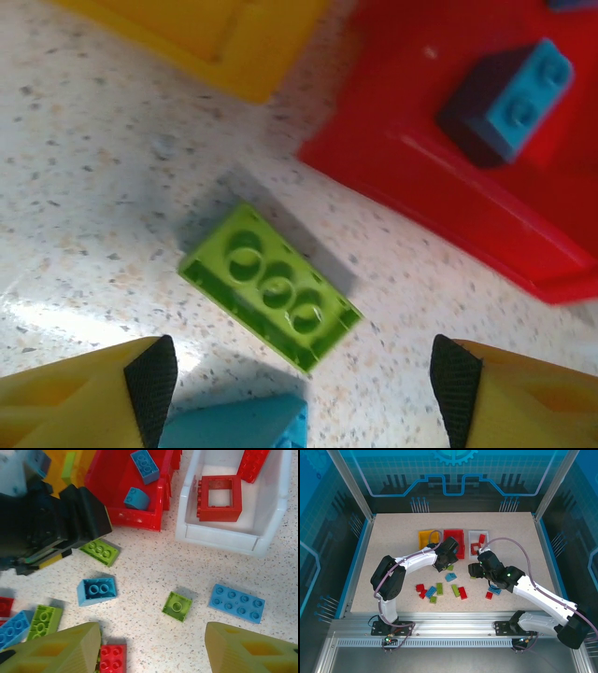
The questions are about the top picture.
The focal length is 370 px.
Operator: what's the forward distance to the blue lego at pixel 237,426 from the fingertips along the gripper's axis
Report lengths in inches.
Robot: 0.7 in
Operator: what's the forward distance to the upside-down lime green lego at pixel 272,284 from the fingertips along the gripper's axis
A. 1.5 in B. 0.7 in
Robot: A.
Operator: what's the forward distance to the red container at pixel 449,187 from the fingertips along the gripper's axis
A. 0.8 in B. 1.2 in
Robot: B.
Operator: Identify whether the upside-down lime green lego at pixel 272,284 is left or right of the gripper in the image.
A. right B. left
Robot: B.
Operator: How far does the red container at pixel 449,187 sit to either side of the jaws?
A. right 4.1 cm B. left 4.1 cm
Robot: A.
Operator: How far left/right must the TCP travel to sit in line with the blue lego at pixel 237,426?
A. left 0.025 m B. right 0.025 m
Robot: A.
